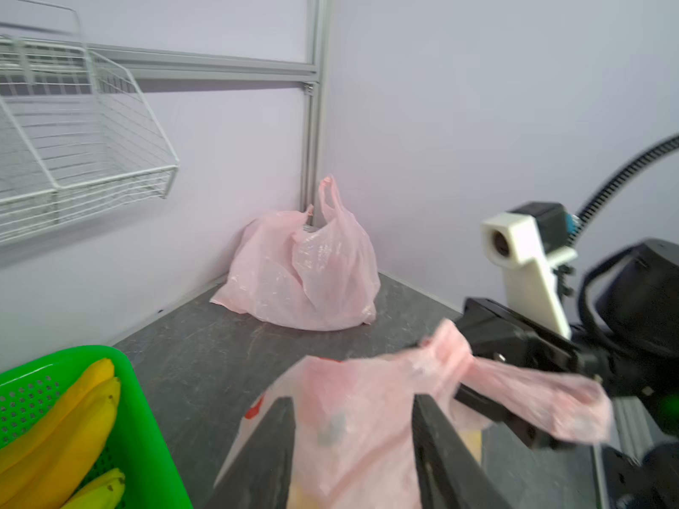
Need depth of the surface at (477,410) from the camera. (Unit: centimeters) -> About 17.8 cm from the camera.
depth check: the surface at (239,318) vs the surface at (156,93), which is farther -> The surface at (239,318), I'd say.
What's the z-distance of the surface at (143,296) from the camera? (Unit: centimeters) -> 53.3 cm.
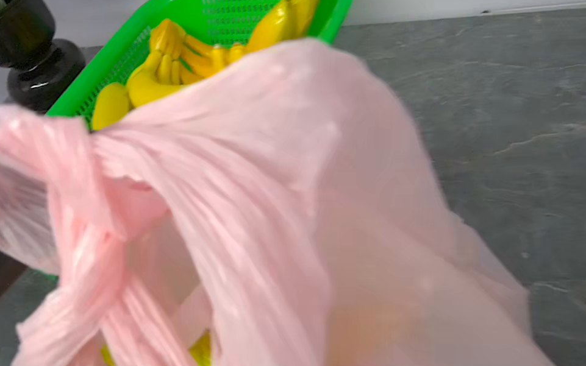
Need depth of the surface at (17,29) from the camera. (Unit: centimeters) -> About 39.6 cm from the camera.
depth check: the surface at (536,225) vs the surface at (212,156), which is farther -> The surface at (536,225), I'd say.
What's the z-distance of the surface at (532,112) from the camera? (Unit: centimeters) -> 40.9 cm.
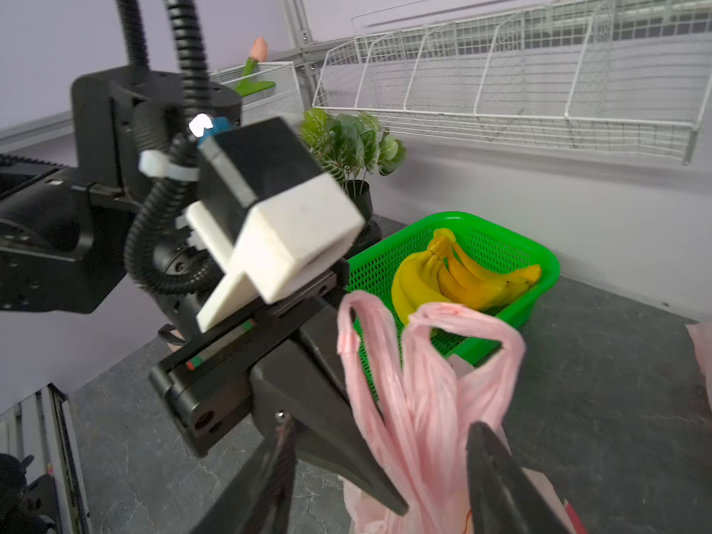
Need depth of the surface at (481,276) from the camera. (Unit: centimeters) -> About 57.8 cm from the camera.
depth check: the surface at (656,370) vs the surface at (474,523), which is farther -> The surface at (656,370), I'd say.
What's the z-distance of the surface at (45,184) from the camera? (Unit: centimeters) -> 20.3 cm.
